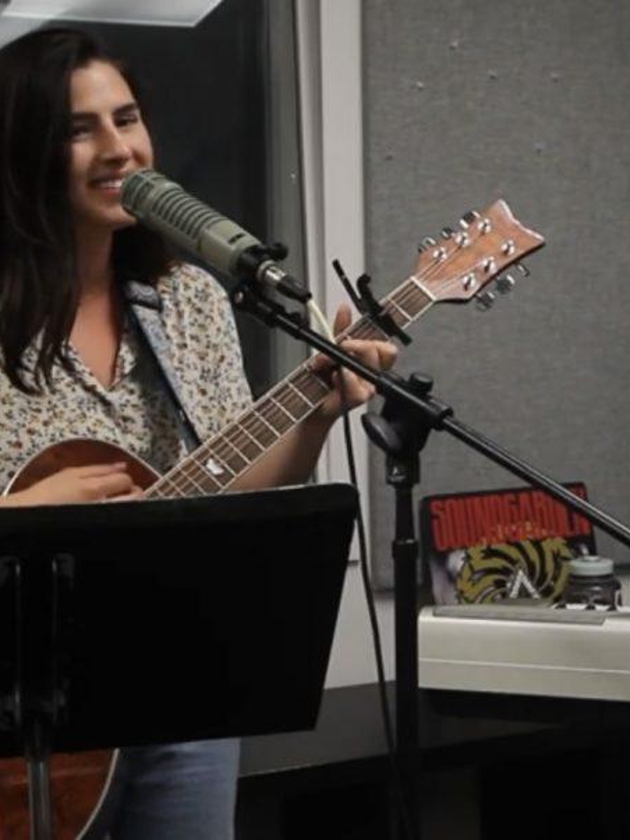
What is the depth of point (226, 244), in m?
3.487
